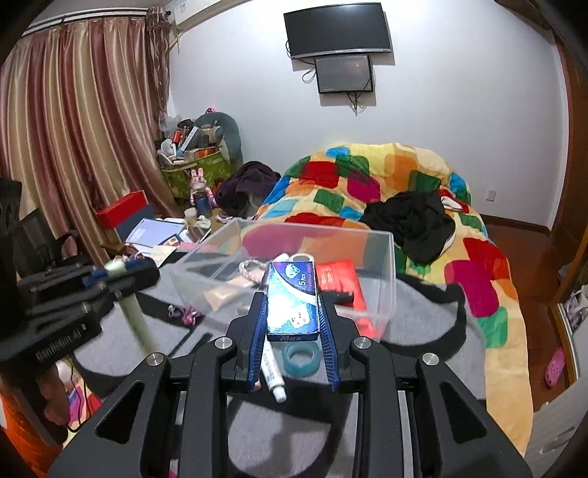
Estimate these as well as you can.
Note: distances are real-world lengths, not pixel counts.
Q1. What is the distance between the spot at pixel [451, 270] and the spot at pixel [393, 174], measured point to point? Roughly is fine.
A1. 19 inches

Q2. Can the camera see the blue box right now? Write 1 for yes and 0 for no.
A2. 1

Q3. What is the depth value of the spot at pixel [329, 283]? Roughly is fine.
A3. 11 inches

